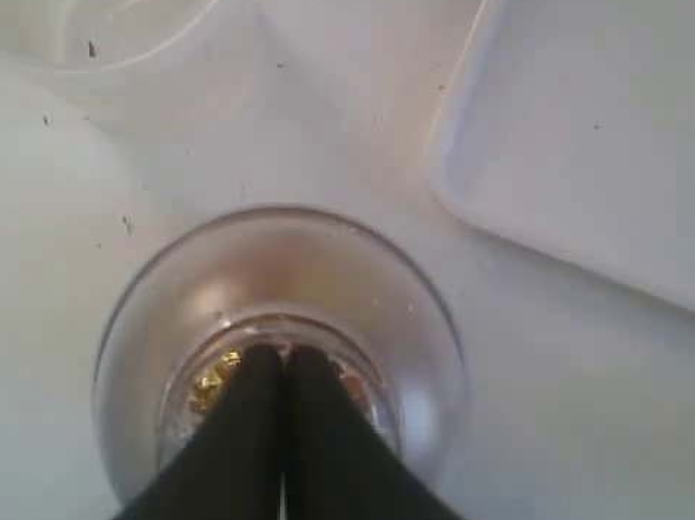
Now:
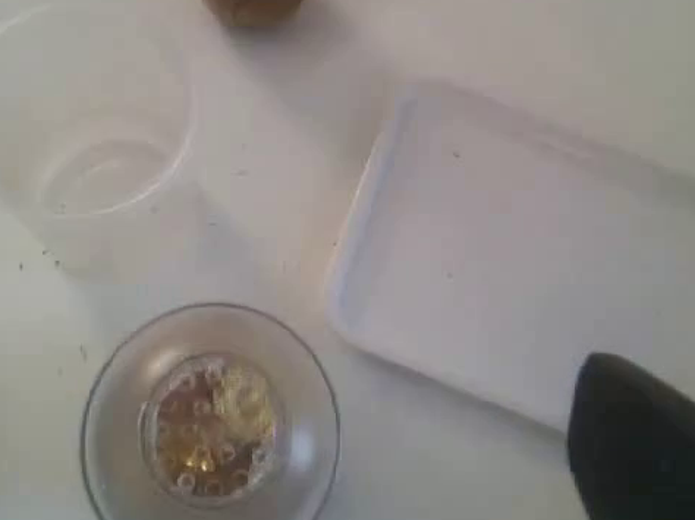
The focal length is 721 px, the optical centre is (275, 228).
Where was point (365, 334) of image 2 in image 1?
[479, 208]
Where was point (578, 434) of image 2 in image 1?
on the gripper
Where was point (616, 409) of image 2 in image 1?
on the gripper
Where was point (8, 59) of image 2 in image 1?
out of view
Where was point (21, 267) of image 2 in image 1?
[43, 120]
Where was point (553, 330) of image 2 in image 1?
out of view
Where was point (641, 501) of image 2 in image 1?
on the gripper
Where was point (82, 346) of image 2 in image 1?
[124, 219]
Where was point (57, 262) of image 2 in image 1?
[87, 114]
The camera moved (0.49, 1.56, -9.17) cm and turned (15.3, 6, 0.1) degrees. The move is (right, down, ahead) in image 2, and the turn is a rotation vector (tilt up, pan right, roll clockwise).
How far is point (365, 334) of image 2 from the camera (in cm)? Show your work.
Same point in image 1: (479, 208)
Lens distortion: small
Without the rotation = (479, 208) rotated by (-15.3, -6, -0.1) degrees = (404, 402)
Shift in y = 402 - 334 = 68 px
Pixels from centre = 402 - 228 = 174 px
Depth = (focal length × move down - pixels from centre × move ahead) / shift = (721 × 1.56 - 174 × (-9.17)) / 68 = (1124.76 - (-1595.58)) / 68 = 2720.34 / 68 = 40.0 cm
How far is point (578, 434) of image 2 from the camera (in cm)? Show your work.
Same point in image 1: it moves with the camera, so can't triangulate
Depth ≈ 11.9 cm
